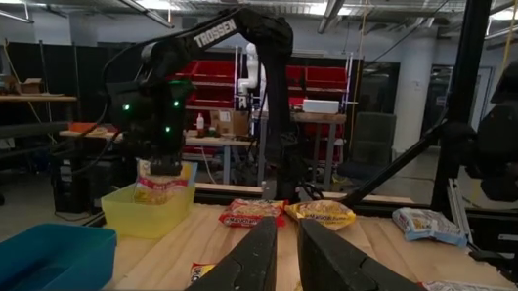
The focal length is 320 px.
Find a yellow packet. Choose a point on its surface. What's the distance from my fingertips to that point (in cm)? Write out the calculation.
Where the fingertips would meet: at (292, 234), depth ≈ 11.0 cm
Yellow packet: at (329, 211), depth ≈ 65.0 cm
Forward = object depth - fingertip depth = 65.0 - 11.0 = 54.0 cm
Right of the fingertips ≈ 12.6 cm
Down from the fingertips ≈ 4.7 cm
Straight-line distance = √(forward² + right² + down²) = √(54.0² + 12.6² + 4.7²) = 55.6 cm
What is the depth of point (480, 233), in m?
0.741
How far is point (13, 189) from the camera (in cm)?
342.8
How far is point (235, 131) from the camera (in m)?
2.958
